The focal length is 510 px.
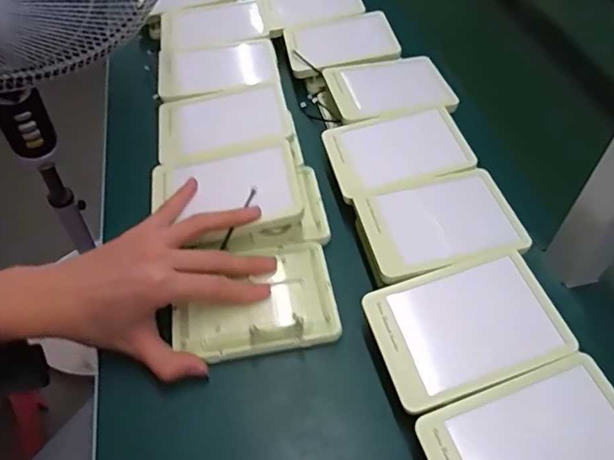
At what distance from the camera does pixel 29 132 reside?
77.3 cm

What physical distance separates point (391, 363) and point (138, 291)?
0.193m

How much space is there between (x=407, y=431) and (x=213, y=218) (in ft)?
0.738

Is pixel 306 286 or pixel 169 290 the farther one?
pixel 306 286

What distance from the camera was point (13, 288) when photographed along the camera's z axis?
37.8cm

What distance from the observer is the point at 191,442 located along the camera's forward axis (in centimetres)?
37.7

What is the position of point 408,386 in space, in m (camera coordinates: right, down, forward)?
(0.073, 0.112, 0.360)

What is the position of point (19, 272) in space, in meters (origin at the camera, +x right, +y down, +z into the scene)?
(-0.216, 0.032, 0.392)

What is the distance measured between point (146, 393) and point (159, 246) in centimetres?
11.3

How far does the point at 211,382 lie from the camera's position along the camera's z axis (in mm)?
400

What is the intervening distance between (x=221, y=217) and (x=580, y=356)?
295 millimetres

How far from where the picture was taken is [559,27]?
0.788 metres

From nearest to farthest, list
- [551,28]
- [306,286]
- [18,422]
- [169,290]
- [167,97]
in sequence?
1. [169,290]
2. [306,286]
3. [167,97]
4. [551,28]
5. [18,422]

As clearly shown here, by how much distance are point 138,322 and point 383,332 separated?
7.27 inches

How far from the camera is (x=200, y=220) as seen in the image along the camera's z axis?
0.423 meters

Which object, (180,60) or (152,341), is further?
(180,60)

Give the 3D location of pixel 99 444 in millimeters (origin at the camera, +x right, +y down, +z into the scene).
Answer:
(-149, 155, 373)

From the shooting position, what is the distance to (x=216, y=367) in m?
0.405

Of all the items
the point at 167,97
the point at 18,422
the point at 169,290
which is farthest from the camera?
the point at 18,422

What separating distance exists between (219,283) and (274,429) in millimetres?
119

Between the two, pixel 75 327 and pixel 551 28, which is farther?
pixel 551 28

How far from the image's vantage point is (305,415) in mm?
387

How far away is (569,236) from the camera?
1.418 feet
